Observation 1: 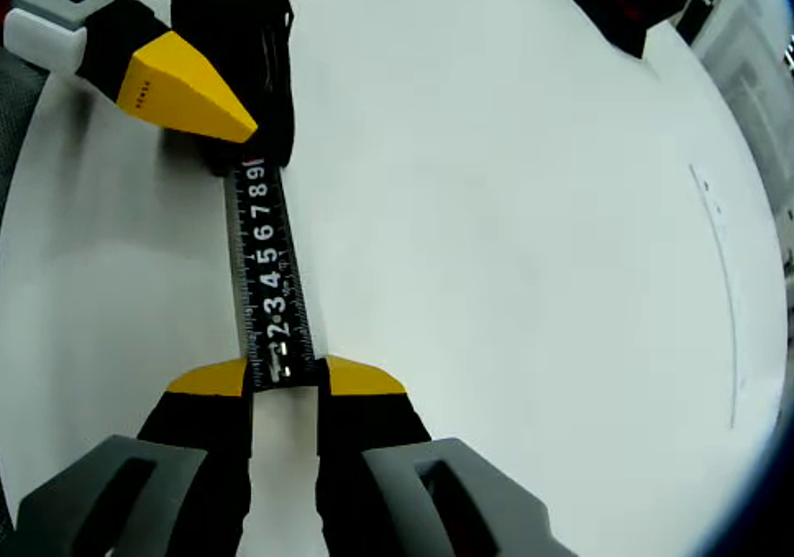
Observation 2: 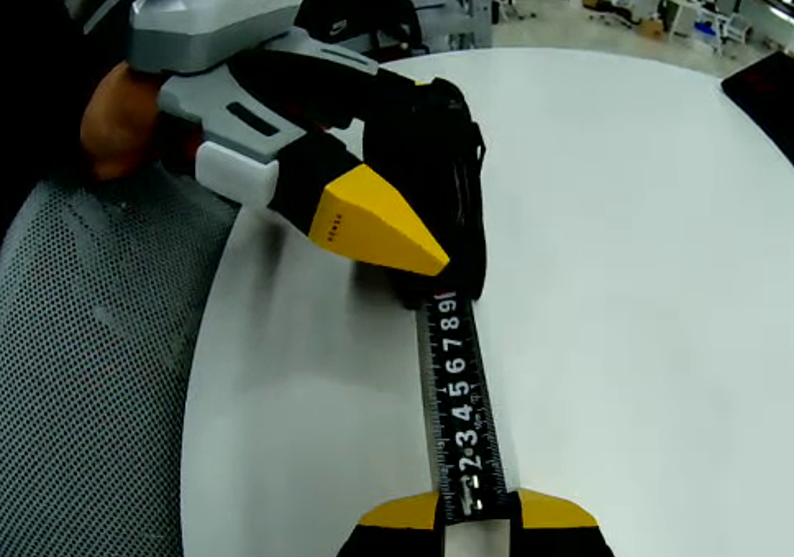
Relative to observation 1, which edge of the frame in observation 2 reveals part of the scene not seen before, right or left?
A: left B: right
A
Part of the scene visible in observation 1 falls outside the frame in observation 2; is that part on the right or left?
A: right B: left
A
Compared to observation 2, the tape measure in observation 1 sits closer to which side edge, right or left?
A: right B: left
B
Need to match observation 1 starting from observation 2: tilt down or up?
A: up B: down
B
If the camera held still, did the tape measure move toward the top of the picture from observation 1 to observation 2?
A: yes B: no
B
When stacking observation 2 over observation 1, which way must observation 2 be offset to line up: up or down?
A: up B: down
A
